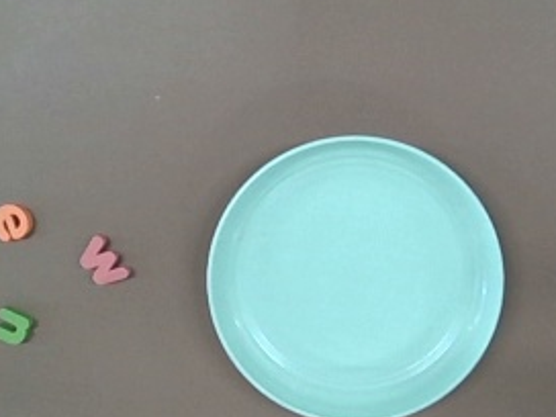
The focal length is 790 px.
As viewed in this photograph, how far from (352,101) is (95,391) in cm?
28.1

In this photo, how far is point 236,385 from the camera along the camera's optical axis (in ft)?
1.876

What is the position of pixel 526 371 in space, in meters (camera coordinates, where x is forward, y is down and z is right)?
(0.548, 0.115, 0.176)

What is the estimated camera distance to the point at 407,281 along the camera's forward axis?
54.1cm

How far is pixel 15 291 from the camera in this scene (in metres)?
0.578

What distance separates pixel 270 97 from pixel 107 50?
115 mm

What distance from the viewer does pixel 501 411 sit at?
554mm

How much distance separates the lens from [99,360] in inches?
22.83

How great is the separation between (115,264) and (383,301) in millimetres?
190

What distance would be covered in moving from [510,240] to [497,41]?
13.4 centimetres

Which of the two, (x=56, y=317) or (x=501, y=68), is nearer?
(x=501, y=68)

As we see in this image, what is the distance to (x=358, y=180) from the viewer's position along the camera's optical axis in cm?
53.4

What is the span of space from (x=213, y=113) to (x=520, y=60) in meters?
0.209

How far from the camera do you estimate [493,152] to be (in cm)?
52.9

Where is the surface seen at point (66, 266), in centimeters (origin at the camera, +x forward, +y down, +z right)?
(57.2, 4.2, -15.0)

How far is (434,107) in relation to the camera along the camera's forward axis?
52.9 cm

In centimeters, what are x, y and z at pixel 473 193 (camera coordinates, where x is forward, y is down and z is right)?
(53.6, -1.0, 13.4)

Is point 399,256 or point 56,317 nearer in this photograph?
point 399,256

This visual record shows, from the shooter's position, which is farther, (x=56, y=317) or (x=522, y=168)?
(x=56, y=317)

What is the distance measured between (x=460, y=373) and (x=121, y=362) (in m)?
0.242

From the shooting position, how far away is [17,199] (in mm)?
569
